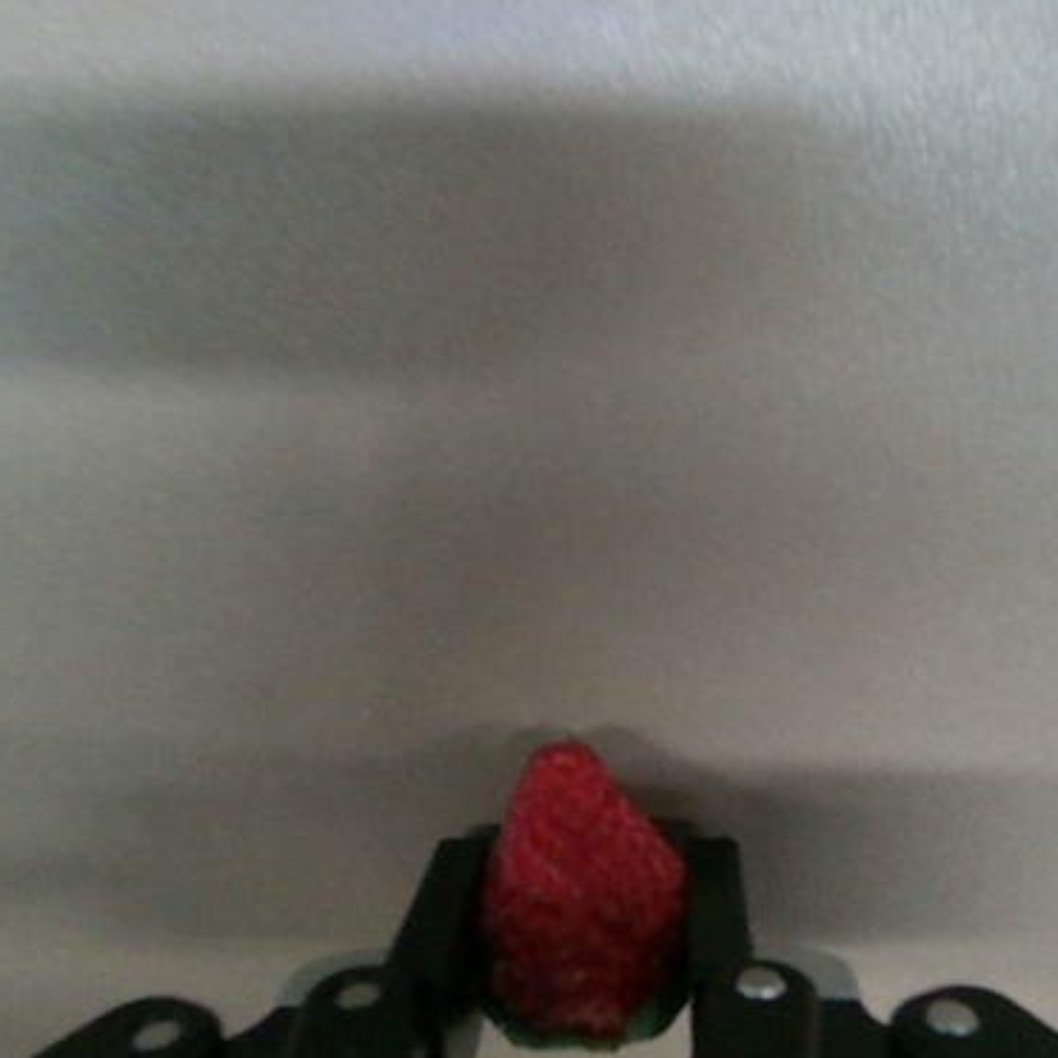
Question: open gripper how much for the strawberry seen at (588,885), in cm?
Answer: approximately 2.7 cm

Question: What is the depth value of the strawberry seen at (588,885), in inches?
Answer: approximately 5.4 in

